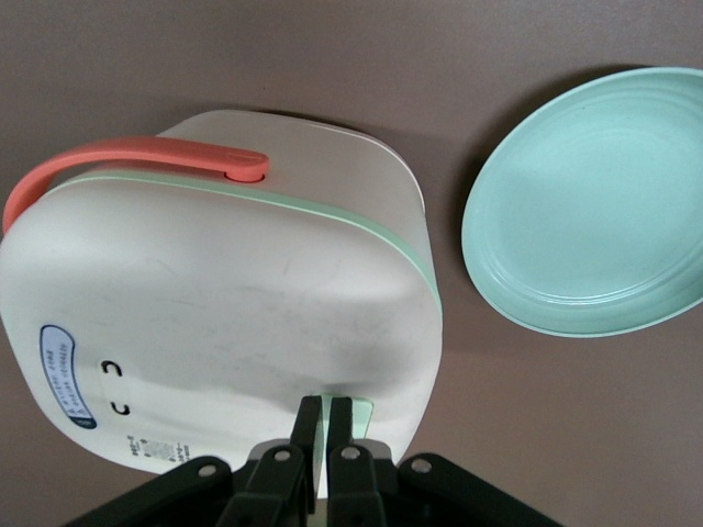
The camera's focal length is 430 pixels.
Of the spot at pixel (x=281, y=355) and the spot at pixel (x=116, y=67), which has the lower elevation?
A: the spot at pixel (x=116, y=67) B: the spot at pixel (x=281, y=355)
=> A
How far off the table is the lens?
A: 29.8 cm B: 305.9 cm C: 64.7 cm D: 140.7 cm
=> A
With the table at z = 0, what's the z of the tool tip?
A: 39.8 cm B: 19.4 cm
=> B
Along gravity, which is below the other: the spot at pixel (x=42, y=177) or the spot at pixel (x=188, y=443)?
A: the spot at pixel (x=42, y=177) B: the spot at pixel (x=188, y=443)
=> A
